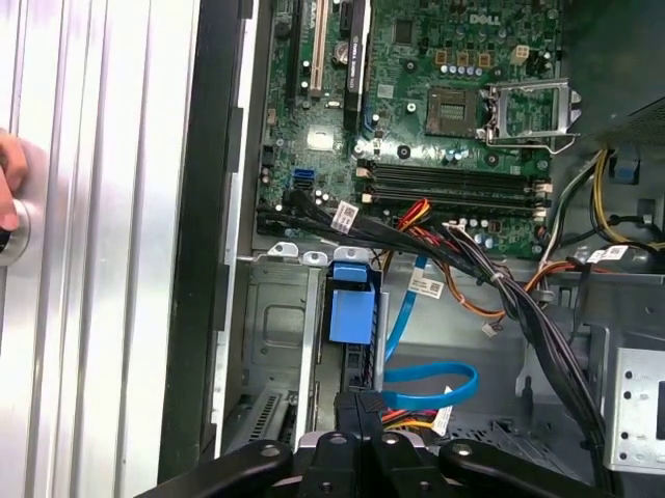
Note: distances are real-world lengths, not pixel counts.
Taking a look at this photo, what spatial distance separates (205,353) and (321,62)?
0.26 metres

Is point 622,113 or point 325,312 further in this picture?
point 622,113

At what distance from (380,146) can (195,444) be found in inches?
10.38

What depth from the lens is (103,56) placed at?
0.37m

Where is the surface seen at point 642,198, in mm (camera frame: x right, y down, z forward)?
(274, -48, 357)

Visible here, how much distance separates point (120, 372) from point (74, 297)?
0.263 feet

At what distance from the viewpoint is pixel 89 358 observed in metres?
0.37

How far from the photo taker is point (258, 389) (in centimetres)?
36.1

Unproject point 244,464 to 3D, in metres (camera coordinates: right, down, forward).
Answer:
(-0.021, 0.052, 0.101)

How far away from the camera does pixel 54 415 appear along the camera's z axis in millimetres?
367

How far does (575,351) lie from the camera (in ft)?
1.00

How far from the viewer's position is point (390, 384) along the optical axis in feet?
1.18

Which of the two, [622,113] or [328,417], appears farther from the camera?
[622,113]

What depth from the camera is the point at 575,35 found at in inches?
13.50

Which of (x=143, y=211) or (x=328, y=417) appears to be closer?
(x=328, y=417)

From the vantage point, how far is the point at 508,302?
10.97 inches

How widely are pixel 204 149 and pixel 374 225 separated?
0.406ft
